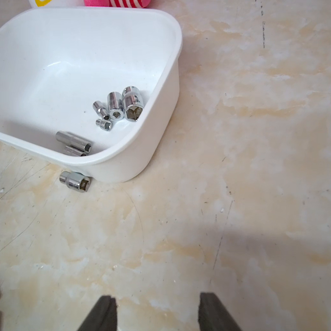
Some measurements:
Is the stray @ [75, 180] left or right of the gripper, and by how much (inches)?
3.2 inches to the left
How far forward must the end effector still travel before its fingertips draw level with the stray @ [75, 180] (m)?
0.138 meters
